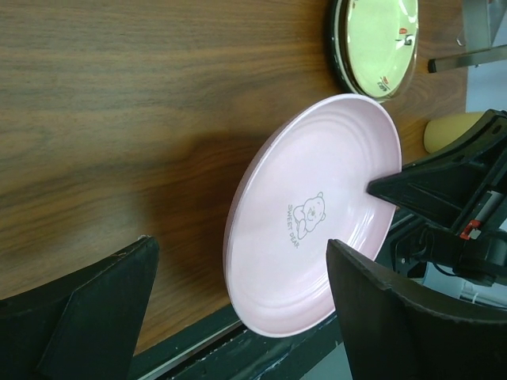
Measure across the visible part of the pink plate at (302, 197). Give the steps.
Real span ≈ 18.8 cm
Edges: (252, 330), (369, 98)
Span in the image = sqrt((369 - 252)^2 + (330 - 98)^2) = 260 px
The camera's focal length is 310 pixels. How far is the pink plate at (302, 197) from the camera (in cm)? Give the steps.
Depth = focal length * real span / span in the image = 310 * 18.8 / 260 = 22.4 cm
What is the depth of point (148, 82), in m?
0.228
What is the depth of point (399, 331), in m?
0.073
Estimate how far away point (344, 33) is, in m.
0.324
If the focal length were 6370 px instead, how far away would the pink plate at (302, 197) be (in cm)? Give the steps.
Depth = focal length * real span / span in the image = 6370 * 18.8 / 260 = 460.6 cm
